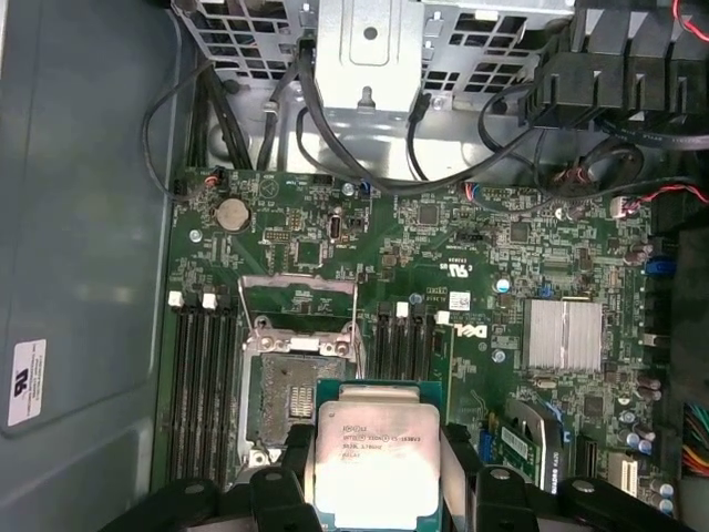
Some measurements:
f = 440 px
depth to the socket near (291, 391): 270 millimetres
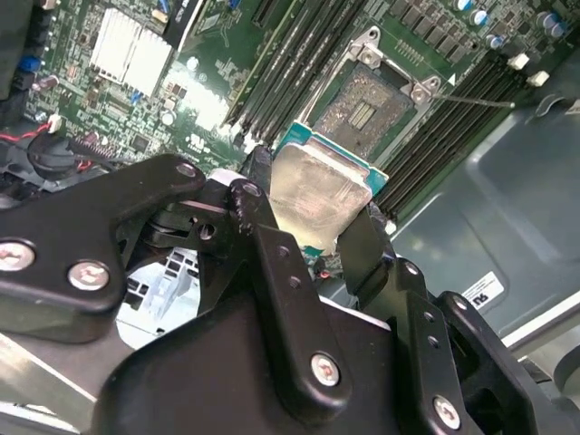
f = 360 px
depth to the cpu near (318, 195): 145 millimetres
